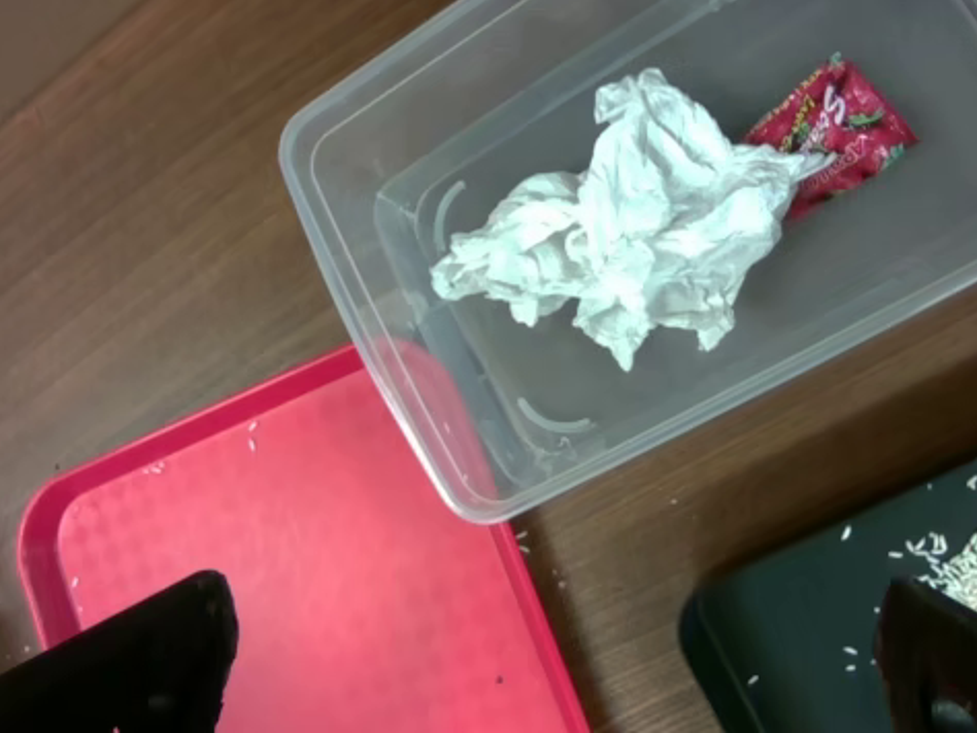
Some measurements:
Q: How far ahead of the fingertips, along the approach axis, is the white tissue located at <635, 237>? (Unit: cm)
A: Something like 22.9 centimeters.
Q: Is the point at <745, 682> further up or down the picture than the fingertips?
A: In the picture, the point at <745, 682> appears further down.
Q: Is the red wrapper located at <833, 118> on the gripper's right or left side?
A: Right, as far as I can tell.
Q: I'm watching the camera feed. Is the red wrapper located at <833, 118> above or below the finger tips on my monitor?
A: The red wrapper located at <833, 118> appears above the finger tips in the photo.
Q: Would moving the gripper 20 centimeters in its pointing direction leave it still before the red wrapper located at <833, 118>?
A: yes
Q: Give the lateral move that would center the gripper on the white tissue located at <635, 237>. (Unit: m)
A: Just about 0.035 meters right.
